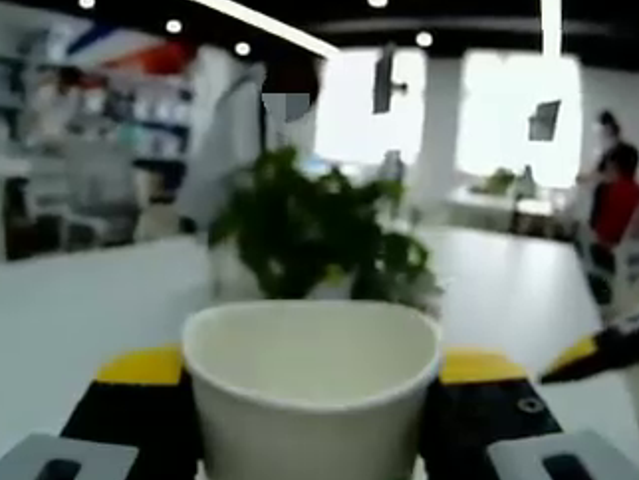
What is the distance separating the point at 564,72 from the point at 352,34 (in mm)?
3141

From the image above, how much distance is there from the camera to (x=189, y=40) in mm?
5694

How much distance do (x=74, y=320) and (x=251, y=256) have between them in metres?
0.337

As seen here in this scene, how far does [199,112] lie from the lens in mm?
6059

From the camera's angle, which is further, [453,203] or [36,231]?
[453,203]

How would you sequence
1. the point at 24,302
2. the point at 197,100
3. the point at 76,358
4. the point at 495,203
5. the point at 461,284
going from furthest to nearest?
1. the point at 197,100
2. the point at 495,203
3. the point at 461,284
4. the point at 24,302
5. the point at 76,358

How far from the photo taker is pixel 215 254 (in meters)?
0.805

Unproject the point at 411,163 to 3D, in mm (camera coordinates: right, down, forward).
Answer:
(1286, -1032, 5703)

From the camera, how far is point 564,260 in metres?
1.400

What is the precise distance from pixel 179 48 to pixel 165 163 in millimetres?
1763

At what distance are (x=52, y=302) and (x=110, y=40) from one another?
5377mm

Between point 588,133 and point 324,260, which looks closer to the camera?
point 324,260

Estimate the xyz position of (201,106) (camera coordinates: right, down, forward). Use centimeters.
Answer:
(-181.1, -201.8, 606.5)

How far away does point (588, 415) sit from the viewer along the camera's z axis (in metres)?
0.485

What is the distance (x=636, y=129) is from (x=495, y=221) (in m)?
2.920

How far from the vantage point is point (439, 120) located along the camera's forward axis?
5.430 metres

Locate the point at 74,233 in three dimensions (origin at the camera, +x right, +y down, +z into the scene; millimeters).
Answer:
(-1064, 6, 1631)

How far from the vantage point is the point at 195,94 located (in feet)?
19.470

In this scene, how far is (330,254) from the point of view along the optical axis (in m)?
0.694

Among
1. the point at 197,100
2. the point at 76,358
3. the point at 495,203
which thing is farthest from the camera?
the point at 197,100

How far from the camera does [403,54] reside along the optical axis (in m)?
5.590

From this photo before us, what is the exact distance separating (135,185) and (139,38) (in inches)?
161.10

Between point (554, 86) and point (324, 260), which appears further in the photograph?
point (554, 86)
